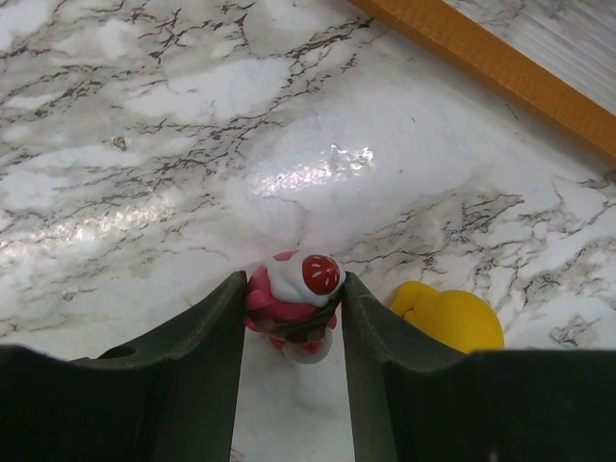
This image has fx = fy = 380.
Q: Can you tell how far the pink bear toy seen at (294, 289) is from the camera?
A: 0.12 m
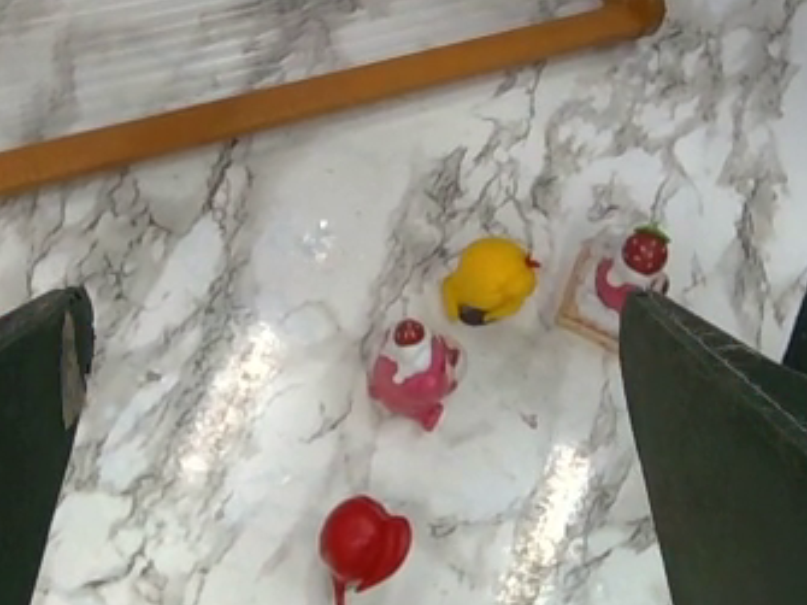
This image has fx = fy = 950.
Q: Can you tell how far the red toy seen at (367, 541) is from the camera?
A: 0.38 m
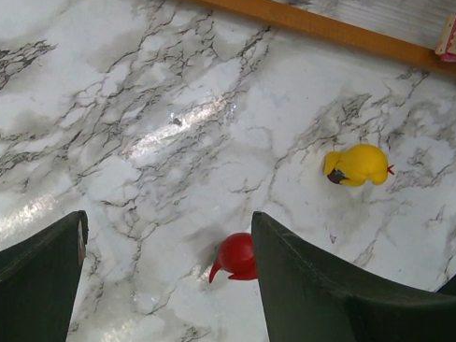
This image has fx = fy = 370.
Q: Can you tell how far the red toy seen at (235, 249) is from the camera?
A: 0.27 m
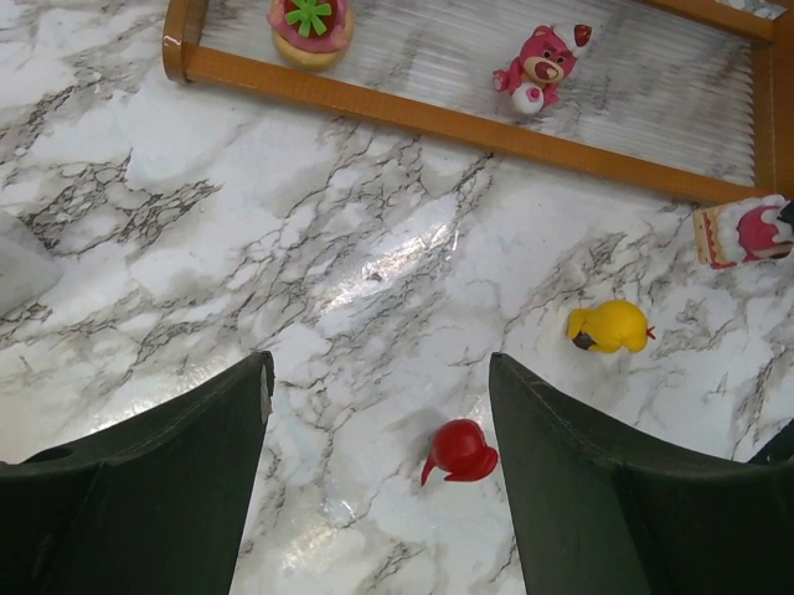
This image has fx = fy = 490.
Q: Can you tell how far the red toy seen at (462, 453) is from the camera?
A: 0.28 m
